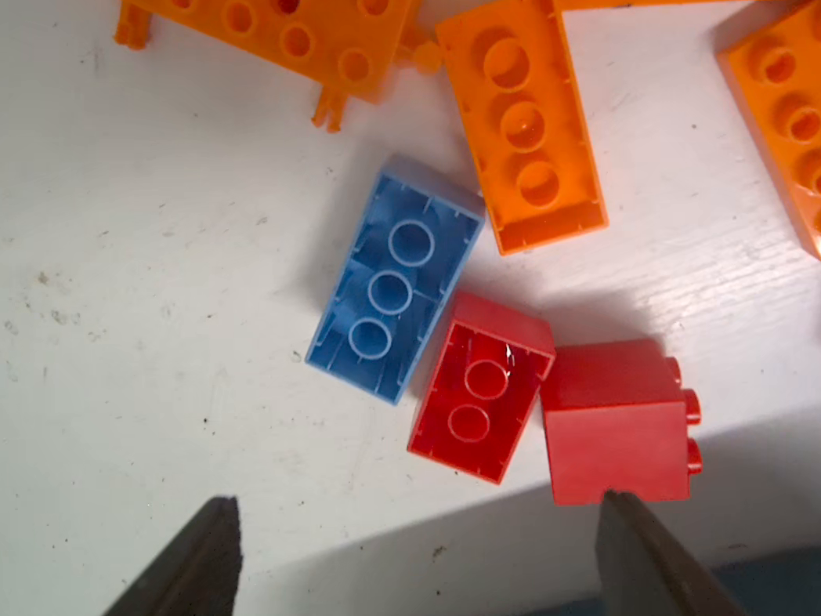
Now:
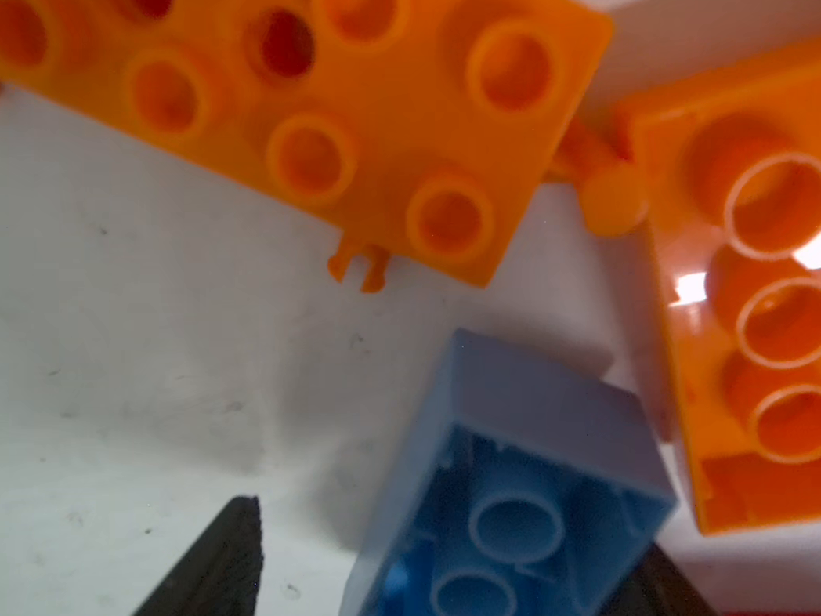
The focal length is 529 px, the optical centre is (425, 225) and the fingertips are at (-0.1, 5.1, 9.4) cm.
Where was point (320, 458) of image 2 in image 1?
[310, 253]
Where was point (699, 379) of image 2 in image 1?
[494, 169]
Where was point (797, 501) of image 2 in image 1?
[546, 233]
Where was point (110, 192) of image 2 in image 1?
[200, 88]
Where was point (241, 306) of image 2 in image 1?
[267, 151]
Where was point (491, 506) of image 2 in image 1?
[399, 228]
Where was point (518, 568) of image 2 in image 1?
[412, 270]
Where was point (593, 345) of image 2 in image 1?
[450, 164]
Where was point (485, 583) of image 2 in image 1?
[396, 280]
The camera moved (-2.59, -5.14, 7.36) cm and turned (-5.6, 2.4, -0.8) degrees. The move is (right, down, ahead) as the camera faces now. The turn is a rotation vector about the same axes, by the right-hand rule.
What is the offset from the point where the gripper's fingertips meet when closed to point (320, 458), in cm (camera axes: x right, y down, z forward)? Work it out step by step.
Same point in image 1: (310, 253)
Lens distortion: small
Corrected for the turn = (310, 253) rotated by (5.6, -2.4, 0.8) degrees = (287, 199)
Parallax in y = 199 − 458 = -259 px
Pixels from centre = 199 − 225 = -26 px
Depth = (focal length × move down − pixels from centre × move ahead) / parallax = (529 × (-5.14) − (-26) × 7.36) / (-259) = (-2719.06 − (-191.36)) / (-259) = -2527.7 / (-259) = 9.8 cm
Right of the camera ≈ -2.0 cm
Down from the camera ≈ 4.0 cm
Offset = (right, down, depth) − fingertips = (-2.0, 4.0, 9.8) − (-0.1, 5.1, 9.4) = (-1.9, -1.1, 0.4) cm
Between the fingers? maybe
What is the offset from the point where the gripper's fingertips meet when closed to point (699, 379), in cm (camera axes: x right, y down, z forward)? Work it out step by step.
Same point in image 1: (494, 169)
Lens distortion: small
Corrected for the turn = (494, 169) rotated by (5.6, -2.4, 0.8) degrees = (474, 117)
Parallax in y = 117 − 379 = -262 px
Pixels from centre = 117 − 225 = -108 px
Depth = (focal length × move down − pixels from centre × move ahead) / parallax = (529 × (-5.14) − (-108) × 7.36) / (-262) = (-2719.06 − (-794.88)) / (-262) = -1924.18 / (-262) = 7.3 cm
Right of the camera = (x − centre x) × depth / focal length = (699 − 425) × 7.3 / 529 = 3.8 cm
Down from the camera = (y − centre y) × depth / focal length = (379 − 225) × 7.3 / 529 = 2.1 cm
Offset = (right, down, depth) − fingertips = (3.8, 2.1, 7.3) − (-0.1, 5.1, 9.4) = (3.9, -3.0, -2.1) cm
Between the fingers? no
